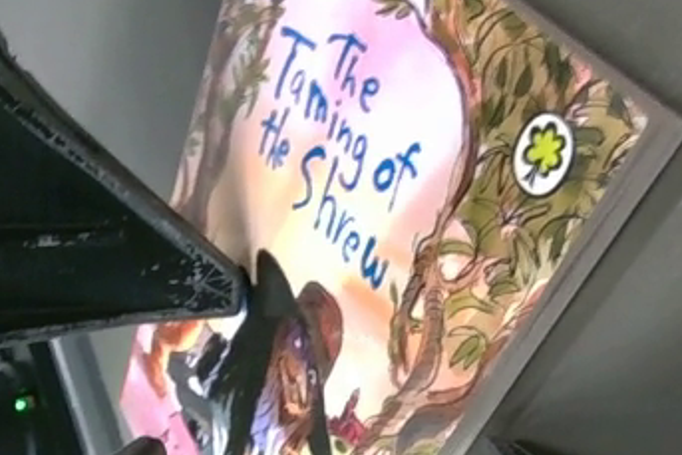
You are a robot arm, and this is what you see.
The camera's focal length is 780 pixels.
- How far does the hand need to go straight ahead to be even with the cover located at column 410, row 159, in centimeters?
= 3.8
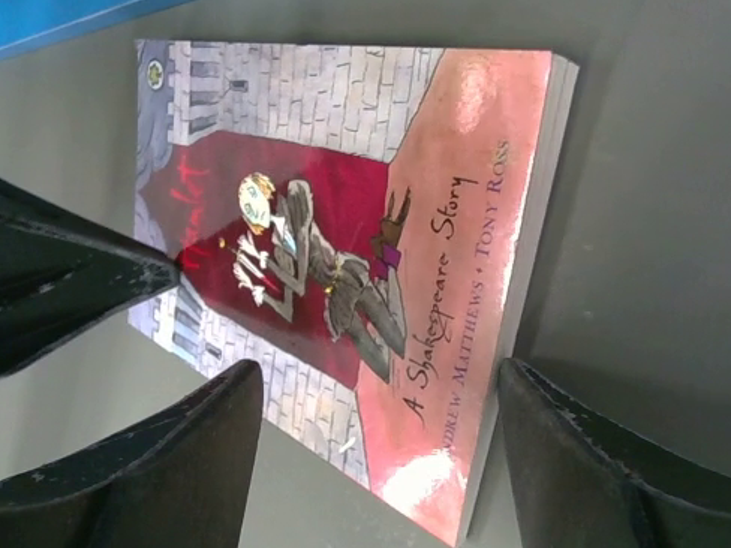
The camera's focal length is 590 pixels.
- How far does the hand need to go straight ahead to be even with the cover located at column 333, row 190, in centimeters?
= 6.0
